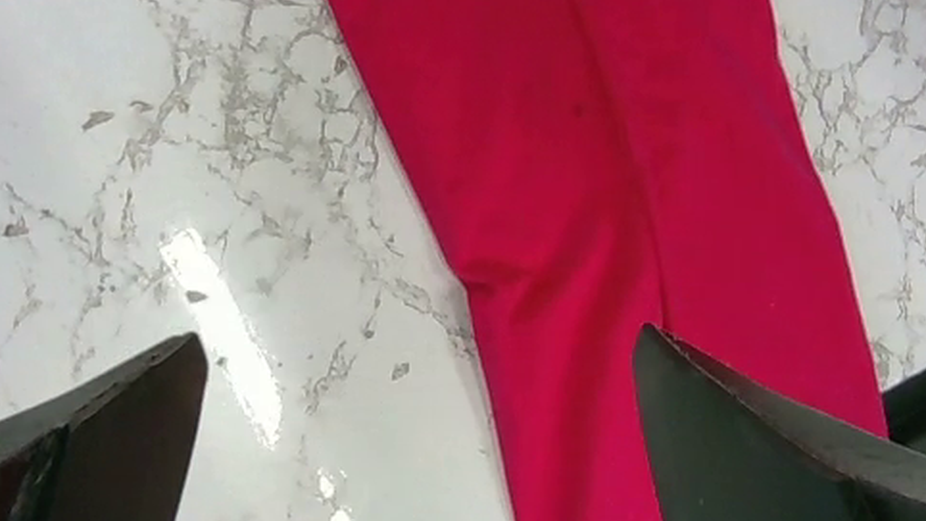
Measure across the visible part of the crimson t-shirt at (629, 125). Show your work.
Physical size ~ 19.6 cm
Endpoints: (421, 204), (783, 68)
Size in the image = sqrt((783 - 421)**2 + (204 - 68)**2) = 387 px
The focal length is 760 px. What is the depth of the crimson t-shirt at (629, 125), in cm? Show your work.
Distance from the camera = focal length * physical size / size in the image = 760 * 19.6 / 387 = 38.5 cm
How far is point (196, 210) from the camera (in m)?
0.35
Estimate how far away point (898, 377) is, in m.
0.42
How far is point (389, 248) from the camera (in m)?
0.37
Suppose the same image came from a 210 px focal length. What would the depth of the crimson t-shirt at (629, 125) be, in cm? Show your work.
Distance from the camera = focal length * physical size / size in the image = 210 * 19.6 / 387 = 10.6 cm
